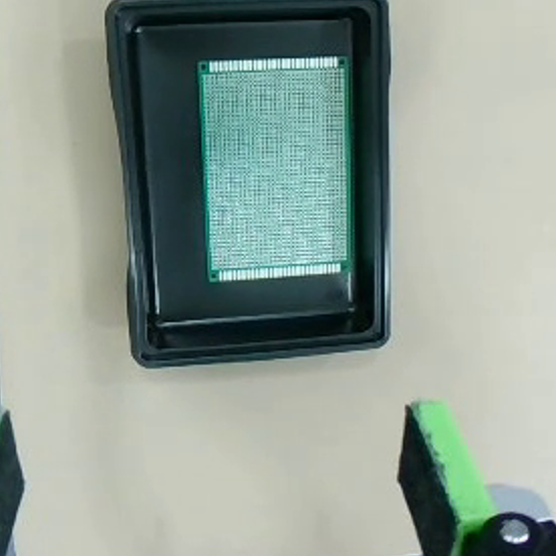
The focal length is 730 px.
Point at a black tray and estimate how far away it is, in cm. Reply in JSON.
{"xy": [190, 317], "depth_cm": 40.0}
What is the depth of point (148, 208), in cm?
37.5
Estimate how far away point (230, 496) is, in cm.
42.9
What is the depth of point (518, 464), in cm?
44.3
